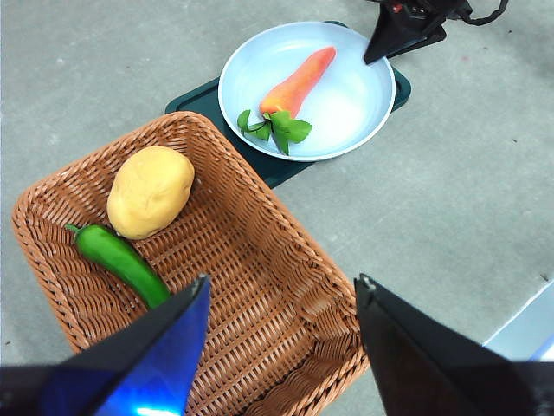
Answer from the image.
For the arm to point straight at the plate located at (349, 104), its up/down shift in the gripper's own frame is 2.3 cm up.
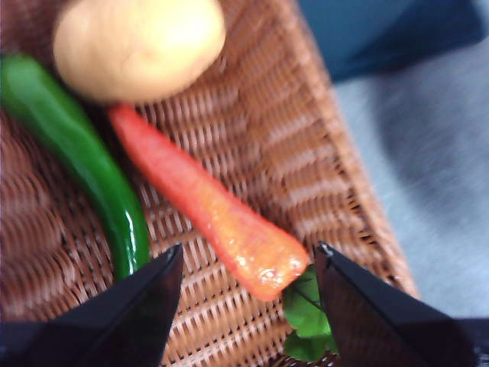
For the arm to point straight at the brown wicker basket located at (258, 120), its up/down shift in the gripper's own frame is 3.0 cm up.
